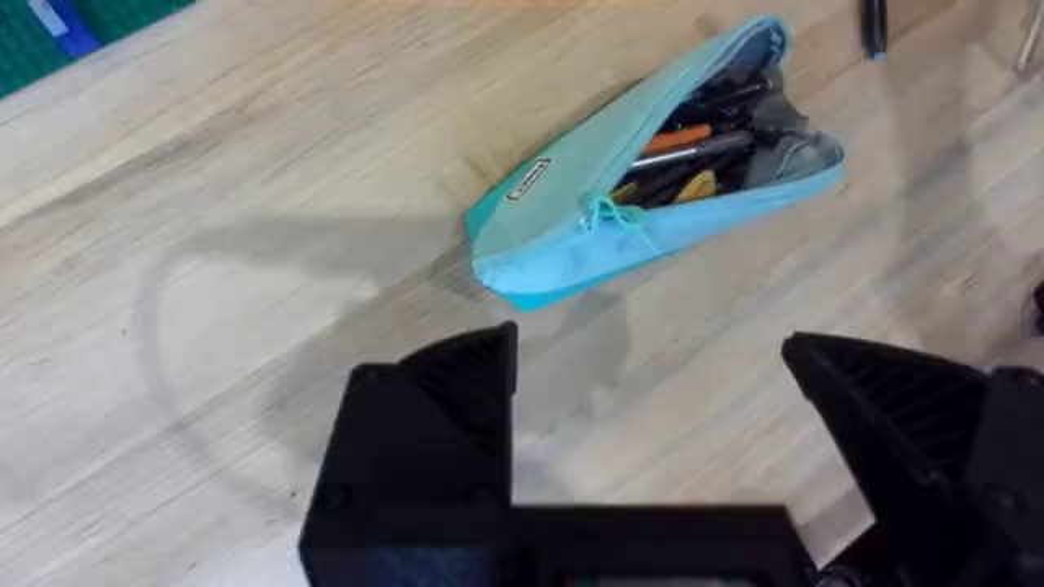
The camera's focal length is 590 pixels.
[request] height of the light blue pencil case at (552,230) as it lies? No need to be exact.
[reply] ~4 inches
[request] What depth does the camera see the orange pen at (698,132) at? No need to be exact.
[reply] ~15 inches
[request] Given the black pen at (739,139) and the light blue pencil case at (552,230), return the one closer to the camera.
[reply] the light blue pencil case
